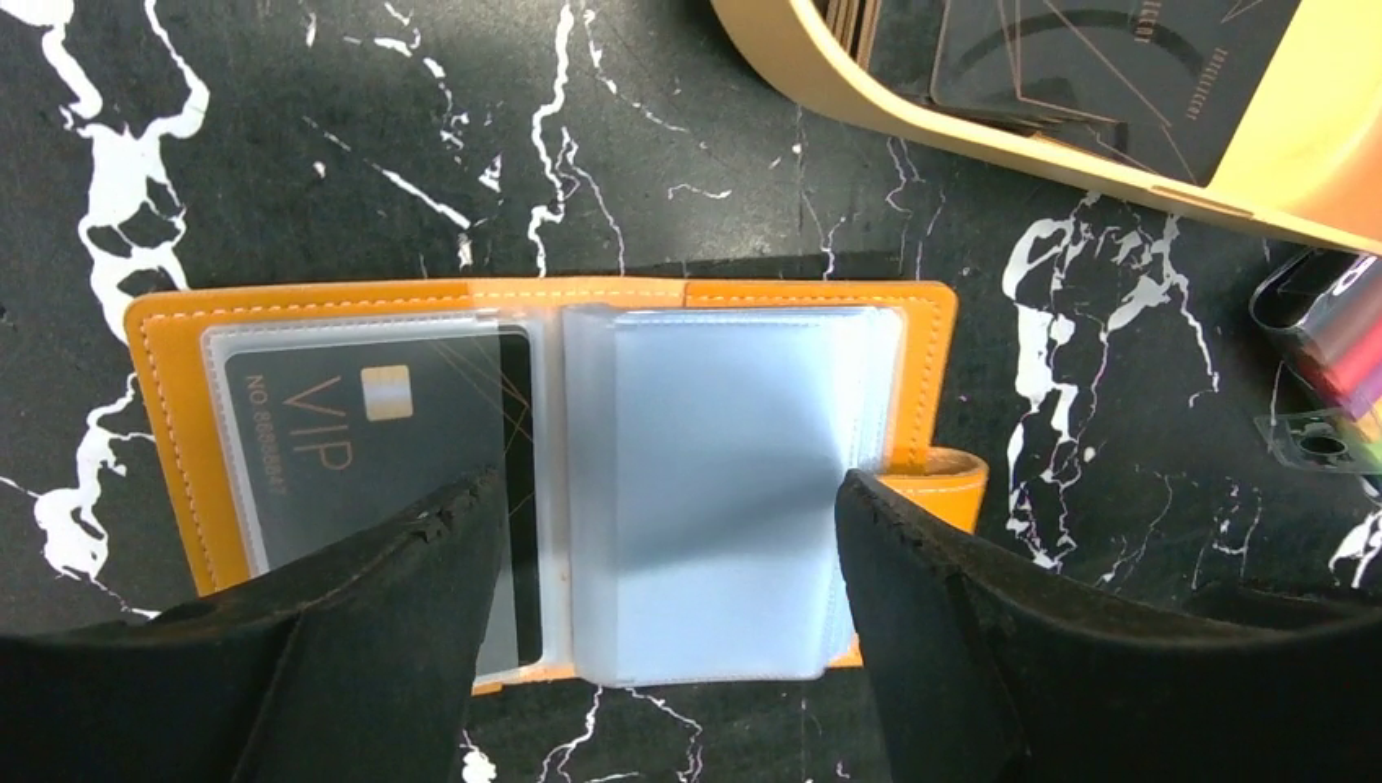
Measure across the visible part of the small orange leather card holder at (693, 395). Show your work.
True span ≈ 17.4 cm
Edge pixels: (170, 493), (986, 468)
Apparent span = √((986 − 170)² + (493 − 468)²) = 816 px
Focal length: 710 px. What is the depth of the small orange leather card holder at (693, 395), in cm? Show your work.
Depth = focal length × true span ÷ apparent span = 710 × 17.4 ÷ 816 = 15.1 cm
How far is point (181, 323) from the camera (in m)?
0.12
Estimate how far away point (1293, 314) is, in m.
0.18
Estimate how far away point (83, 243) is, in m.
0.12
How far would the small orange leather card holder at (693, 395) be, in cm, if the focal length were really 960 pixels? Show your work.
Depth = focal length × true span ÷ apparent span = 960 × 17.4 ÷ 816 = 20.5 cm
